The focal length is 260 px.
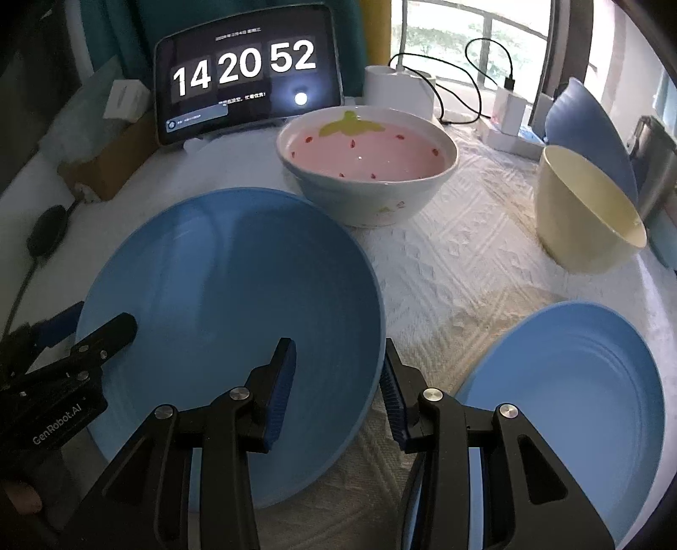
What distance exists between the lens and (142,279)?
0.481 feet

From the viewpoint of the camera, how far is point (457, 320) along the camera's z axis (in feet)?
0.494

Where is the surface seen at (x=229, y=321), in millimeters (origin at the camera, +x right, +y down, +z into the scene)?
(-63, 27, 148)

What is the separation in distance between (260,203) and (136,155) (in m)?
0.262

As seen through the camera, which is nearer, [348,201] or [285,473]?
[285,473]

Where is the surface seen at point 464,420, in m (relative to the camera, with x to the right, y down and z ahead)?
(0.039, 0.043, 0.063)

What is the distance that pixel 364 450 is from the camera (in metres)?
0.111

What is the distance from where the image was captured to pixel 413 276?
0.169 metres

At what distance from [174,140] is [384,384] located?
359mm

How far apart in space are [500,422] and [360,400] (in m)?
0.057

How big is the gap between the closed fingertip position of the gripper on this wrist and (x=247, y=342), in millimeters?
51

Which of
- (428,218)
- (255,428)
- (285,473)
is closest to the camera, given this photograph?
(255,428)

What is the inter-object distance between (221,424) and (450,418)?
67mm

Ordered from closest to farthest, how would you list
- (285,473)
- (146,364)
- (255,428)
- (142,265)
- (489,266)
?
(255,428)
(285,473)
(146,364)
(142,265)
(489,266)

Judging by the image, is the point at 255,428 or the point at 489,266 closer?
the point at 255,428

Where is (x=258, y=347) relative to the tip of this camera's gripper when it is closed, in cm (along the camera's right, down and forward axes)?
(-4.3, 0.3, 0.9)

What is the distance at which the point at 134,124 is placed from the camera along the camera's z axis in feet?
0.721

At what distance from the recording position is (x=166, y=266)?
0.156 metres

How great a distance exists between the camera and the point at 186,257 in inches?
6.34

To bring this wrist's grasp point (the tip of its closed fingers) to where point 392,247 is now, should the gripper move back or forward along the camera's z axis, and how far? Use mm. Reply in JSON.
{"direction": "forward", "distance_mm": 53}

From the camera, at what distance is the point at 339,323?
0.129m

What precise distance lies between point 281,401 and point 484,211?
8.81 inches

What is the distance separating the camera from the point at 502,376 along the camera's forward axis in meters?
0.114

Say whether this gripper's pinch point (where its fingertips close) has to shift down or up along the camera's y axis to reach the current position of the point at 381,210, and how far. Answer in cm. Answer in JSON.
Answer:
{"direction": "up", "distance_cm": 7.7}

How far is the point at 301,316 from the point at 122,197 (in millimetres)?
282

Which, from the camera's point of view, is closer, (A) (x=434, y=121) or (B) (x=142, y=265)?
(B) (x=142, y=265)

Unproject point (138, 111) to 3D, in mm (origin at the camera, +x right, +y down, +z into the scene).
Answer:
(-243, -206, 207)
